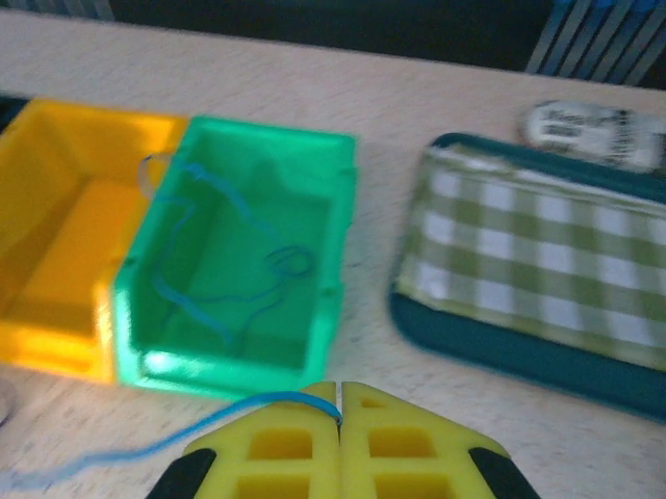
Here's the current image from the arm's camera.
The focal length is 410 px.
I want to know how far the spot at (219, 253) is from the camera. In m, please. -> 0.319 metres
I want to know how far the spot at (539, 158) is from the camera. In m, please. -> 0.369 metres
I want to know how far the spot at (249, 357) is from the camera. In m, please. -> 0.278 metres
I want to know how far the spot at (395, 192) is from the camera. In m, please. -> 0.362 metres
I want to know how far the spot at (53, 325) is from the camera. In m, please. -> 0.283 metres
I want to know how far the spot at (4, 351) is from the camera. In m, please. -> 0.244 metres
